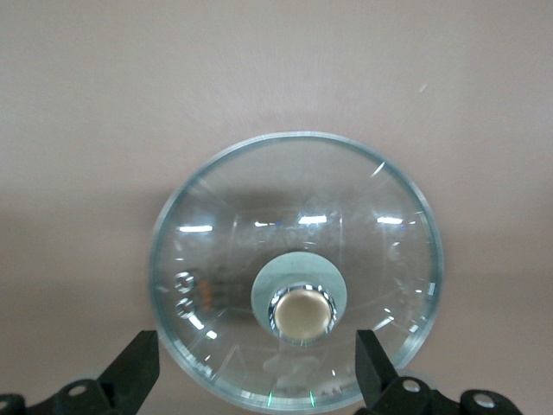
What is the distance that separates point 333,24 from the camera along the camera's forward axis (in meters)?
0.248

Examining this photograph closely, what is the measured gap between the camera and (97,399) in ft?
0.322

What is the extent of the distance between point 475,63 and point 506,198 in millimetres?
112

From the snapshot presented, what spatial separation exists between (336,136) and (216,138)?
0.093 m

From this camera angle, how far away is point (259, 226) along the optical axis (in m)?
0.272

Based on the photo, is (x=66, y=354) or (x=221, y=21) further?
(x=66, y=354)

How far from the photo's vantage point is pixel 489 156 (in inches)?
10.60

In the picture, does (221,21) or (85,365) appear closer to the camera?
(221,21)

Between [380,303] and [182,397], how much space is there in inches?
7.57

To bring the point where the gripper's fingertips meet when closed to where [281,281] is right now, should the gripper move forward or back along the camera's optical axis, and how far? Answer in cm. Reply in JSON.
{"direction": "forward", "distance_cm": 7.5}

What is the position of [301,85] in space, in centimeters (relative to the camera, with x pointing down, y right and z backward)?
(-9.6, 1.7, -25.5)

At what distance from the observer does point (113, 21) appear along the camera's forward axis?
242mm

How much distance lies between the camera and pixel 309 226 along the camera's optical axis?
0.273 m

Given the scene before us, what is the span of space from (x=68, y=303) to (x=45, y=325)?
0.028 meters

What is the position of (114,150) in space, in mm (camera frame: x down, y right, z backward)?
(-47, -127, -258)

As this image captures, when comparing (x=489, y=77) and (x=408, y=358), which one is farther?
(x=408, y=358)

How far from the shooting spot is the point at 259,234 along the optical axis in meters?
0.273

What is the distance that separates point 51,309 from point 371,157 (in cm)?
29.1

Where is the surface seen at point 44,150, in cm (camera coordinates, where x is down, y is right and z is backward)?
(-4.7, -18.1, -25.6)

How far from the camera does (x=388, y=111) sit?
261mm

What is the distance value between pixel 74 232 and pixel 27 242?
0.129ft

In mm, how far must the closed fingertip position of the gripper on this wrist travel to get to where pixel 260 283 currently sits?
80

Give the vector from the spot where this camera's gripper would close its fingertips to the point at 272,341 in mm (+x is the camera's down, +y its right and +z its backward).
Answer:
(50, 5, -124)

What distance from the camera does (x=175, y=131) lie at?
257 mm

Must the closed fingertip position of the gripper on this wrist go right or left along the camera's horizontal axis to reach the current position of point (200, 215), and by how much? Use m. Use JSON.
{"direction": "left", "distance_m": 0.053}
